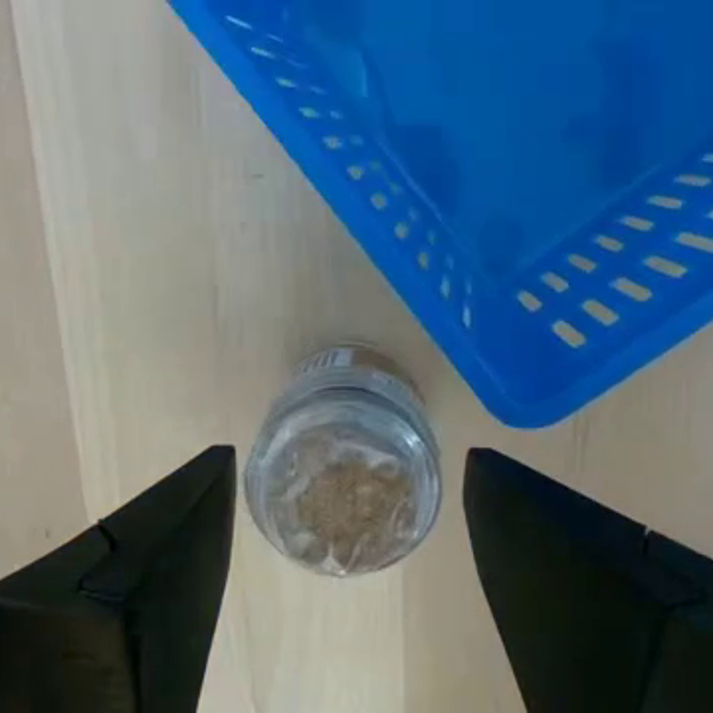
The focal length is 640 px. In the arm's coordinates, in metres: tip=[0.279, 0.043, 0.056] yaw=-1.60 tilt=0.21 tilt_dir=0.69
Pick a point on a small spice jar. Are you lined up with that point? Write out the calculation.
Small spice jar: pixel (343, 484)
Going straight down, the gripper lands at: (351, 457)
Error right in the picture ≈ -0.002 m
Error up in the picture ≈ -0.005 m
Picture right, in the arm's axes = (cos(yaw), sin(yaw)) = (cos(-1.60), sin(-1.60)) = (-0.029, -1.000)
Picture up, in the arm's axes = (-sin(yaw), cos(yaw)) = (1.000, -0.029)
Move = error right · picture right + error up · picture up = -0.002 · (-0.029, -1.000) + (-0.005) · (1.000, -0.029) = (-0.005, 0.002) m
Target = tip + move = (0.279, 0.043) + (-0.005, 0.002) = (0.274, 0.045) m
Distance to move = √((-0.005)² + 0.002²) = 0.005 m
Lined up (within 0.02 m)? 0.005 < 0.02, so yes
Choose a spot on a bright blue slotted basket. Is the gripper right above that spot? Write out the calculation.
Bright blue slotted basket: pixel (585, 159)
Going straight down, the gripper lands at: (351, 457)
Error right in the picture ≈ 0.052 m
Error up in the picture ≈ 0.059 m
Picture right, in the arm's axes = (cos(yaw), sin(yaw)) = (cos(-1.60), sin(-1.60)) = (-0.029, -1.000)
Picture up, in the arm's axes = (-sin(yaw), cos(yaw)) = (1.000, -0.029)
Move = error right · picture right + error up · picture up = 0.052 · (-0.029, -1.000) + 0.059 · (1.000, -0.029) = (0.057, -0.054) m
Target = tip + move = (0.279, 0.043) + (0.057, -0.054) = (0.336, -0.011) m
Distance to move = √(0.057² + (-0.054)²) = 0.079 m
Lined up (within 0.02 m)? 0.079 ≥ 0.02, so no
